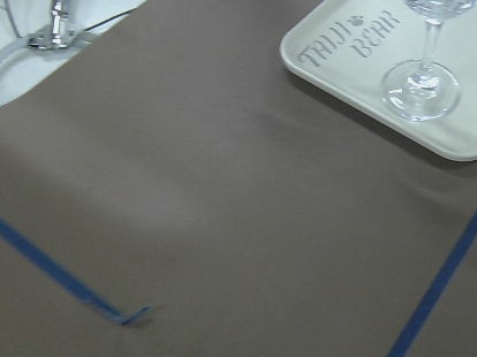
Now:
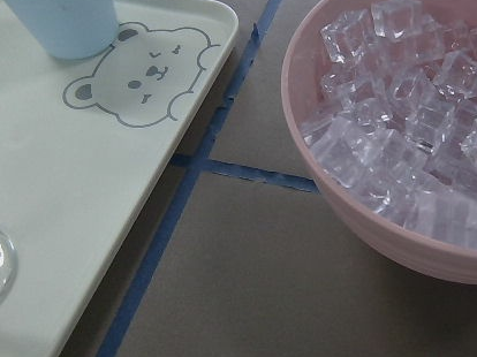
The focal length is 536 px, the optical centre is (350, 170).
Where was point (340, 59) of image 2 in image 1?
out of view
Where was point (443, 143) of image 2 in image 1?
out of view
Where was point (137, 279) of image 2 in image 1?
out of view
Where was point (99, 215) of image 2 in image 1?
out of view
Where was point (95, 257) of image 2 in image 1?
out of view
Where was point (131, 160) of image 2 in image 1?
out of view
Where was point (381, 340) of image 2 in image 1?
out of view
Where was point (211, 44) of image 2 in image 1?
out of view
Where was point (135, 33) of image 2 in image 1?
out of view
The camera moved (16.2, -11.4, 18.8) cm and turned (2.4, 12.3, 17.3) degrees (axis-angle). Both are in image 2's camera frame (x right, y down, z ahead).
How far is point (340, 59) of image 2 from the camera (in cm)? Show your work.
Same point in image 1: out of view, so can't triangulate
Depth ≈ 30.8 cm
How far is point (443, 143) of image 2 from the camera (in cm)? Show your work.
Same point in image 1: out of view, so can't triangulate
Depth ≈ 29.9 cm
